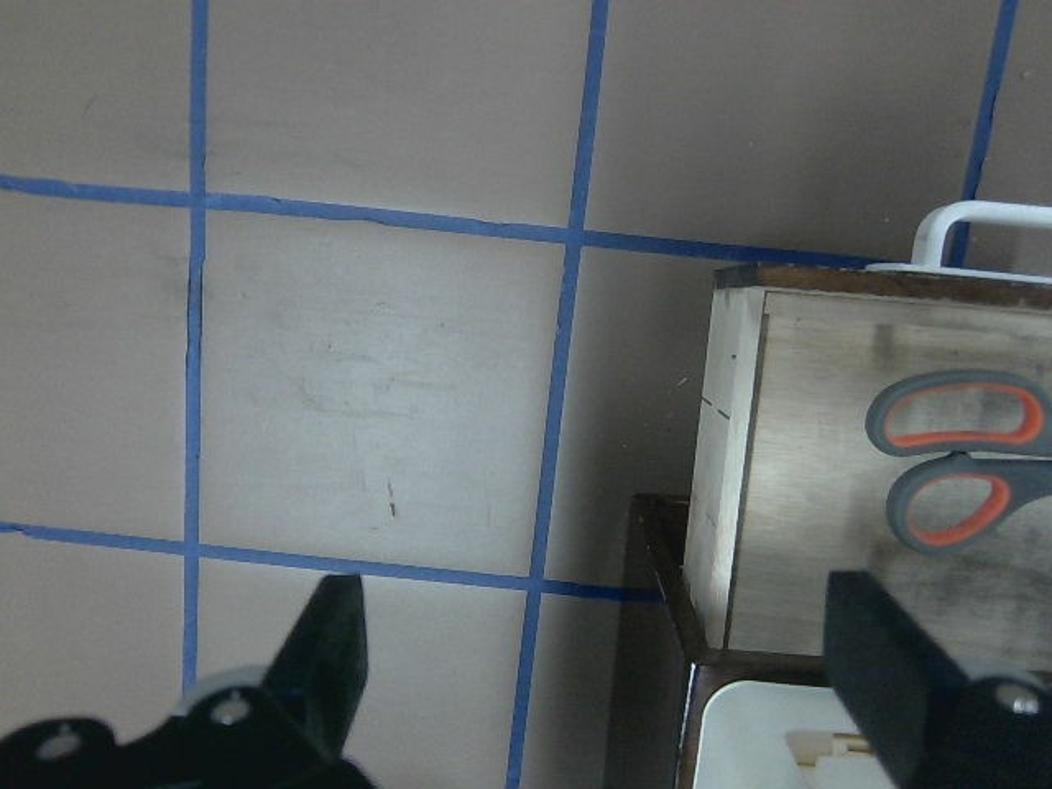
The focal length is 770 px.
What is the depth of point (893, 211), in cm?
47.7
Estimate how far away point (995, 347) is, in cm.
37.1
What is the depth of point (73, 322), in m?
0.50
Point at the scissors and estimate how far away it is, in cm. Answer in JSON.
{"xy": [1016, 484], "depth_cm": 37.8}
